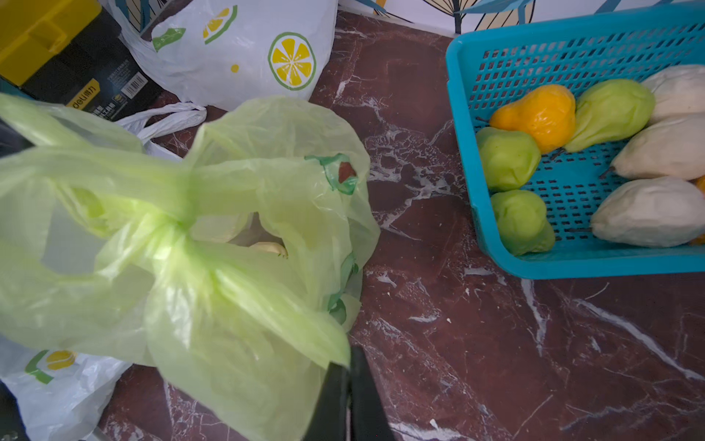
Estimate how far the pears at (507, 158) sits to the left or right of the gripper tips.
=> 7.1 inches to the right
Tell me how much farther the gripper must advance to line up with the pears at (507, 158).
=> 8.6 inches
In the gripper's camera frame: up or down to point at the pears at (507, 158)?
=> up
